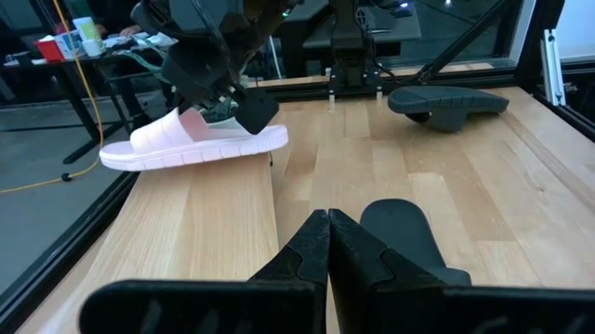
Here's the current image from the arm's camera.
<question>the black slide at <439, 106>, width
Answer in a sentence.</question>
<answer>My estimate is 2.9 inches.</answer>
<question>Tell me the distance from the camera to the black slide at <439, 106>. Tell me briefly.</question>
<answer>Around 18.9 inches.</answer>
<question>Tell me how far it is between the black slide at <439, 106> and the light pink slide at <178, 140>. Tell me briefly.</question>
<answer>About 15.6 inches apart.</answer>
